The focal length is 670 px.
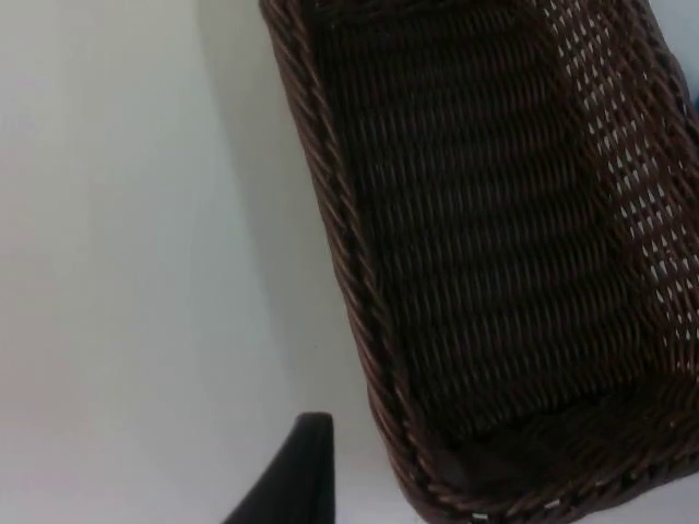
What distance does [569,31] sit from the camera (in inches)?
14.97

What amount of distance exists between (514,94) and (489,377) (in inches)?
6.51

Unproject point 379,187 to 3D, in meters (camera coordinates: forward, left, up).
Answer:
(0.353, -0.014, 0.046)

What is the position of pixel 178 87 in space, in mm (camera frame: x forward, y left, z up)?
(351, 91, 97)

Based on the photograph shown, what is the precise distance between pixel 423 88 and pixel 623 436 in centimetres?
20.8

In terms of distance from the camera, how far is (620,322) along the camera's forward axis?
1.172ft

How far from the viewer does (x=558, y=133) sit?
384 millimetres

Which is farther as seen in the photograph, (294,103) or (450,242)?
(450,242)

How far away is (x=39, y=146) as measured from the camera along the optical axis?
12.85 inches

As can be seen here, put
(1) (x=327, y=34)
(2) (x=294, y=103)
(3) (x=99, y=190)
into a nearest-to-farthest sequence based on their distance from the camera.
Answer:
(2) (x=294, y=103) < (3) (x=99, y=190) < (1) (x=327, y=34)

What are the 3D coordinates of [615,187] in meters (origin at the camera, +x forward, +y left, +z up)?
(0.368, -0.143, 0.047)

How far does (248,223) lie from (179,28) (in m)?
0.116

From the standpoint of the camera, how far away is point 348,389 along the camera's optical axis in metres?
0.320

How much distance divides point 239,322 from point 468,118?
0.171 metres

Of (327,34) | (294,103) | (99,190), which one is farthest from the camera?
(327,34)

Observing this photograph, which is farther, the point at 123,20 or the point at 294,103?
the point at 123,20

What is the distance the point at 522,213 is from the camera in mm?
365

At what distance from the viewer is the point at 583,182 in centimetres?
37.8

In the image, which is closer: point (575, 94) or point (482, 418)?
point (482, 418)

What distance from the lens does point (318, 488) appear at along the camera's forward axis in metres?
0.126

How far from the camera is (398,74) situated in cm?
37.6

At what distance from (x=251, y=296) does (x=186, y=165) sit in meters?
0.076

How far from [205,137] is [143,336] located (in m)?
0.108
